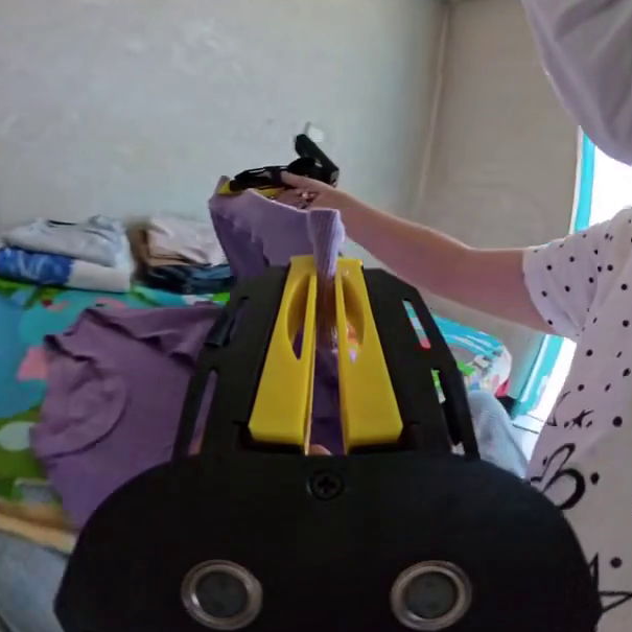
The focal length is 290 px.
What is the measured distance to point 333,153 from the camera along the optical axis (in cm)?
170.0

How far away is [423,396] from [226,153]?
1.56 metres

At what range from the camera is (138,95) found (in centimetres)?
92.8

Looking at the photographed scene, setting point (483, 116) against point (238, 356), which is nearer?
point (238, 356)

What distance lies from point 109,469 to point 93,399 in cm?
13.5

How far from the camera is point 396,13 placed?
1.49 meters

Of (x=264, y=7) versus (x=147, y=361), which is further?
(x=264, y=7)

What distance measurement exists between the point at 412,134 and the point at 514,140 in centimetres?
87.9

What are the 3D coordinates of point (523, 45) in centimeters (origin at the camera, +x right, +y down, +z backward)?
(180.0, -219.9, -137.0)

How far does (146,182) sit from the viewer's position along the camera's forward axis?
1.13 metres

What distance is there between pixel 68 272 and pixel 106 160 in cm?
63.2

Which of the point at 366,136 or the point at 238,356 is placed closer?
the point at 238,356

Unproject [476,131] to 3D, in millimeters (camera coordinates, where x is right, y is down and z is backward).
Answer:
(1373, -1504, -1908)

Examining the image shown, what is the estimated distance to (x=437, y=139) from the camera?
2195 mm

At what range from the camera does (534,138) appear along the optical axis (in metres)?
1.57

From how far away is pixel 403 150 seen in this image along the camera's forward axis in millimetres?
2093

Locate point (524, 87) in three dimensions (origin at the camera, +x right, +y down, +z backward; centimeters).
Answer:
(171.6, -176.0, -150.2)

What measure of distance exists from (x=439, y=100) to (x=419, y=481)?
3.09 m

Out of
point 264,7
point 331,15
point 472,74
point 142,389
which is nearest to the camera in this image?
point 142,389

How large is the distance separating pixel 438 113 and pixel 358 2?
4.157ft

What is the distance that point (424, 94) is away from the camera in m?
2.02

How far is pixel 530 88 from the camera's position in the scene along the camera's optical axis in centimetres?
147.3

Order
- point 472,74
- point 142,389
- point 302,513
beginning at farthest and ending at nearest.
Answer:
point 472,74, point 142,389, point 302,513
